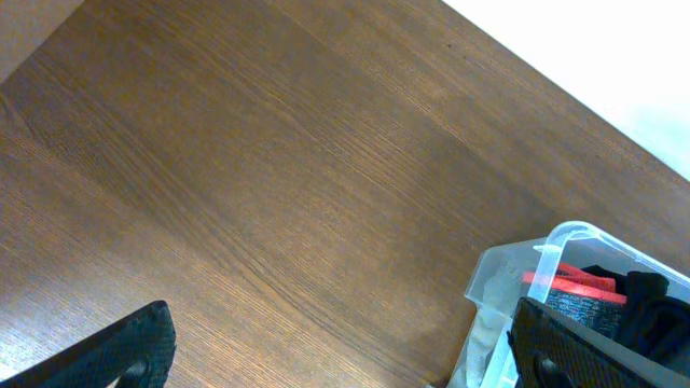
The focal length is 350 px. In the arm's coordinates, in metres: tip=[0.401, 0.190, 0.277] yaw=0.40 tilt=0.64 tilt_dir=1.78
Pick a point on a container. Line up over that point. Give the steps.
Container: at (540, 258)
Spot straight below the gripper: (308, 270)
Gap right in the picture: about 0.179 m
Gap up in the picture: about 0.015 m
Picture right, in the arm's axes = (cos(yaw), sin(yaw)) = (cos(0.40), sin(0.40)) = (0.921, 0.389)
Picture up, in the arm's axes = (-sin(yaw), cos(yaw)) = (-0.389, 0.921)
Move = gap right * picture right + gap up * picture up = 0.179 * (0.921, 0.389) + 0.015 * (-0.389, 0.921) = (0.159, 0.083) m
Target = tip + move = (0.401, 0.190) + (0.159, 0.083) = (0.560, 0.273) m
Length of the move = sqrt(0.159^2 + 0.083^2) = 0.179 m
Lined up before moving (within 0.02 m)? 0.179 >= 0.02, so no
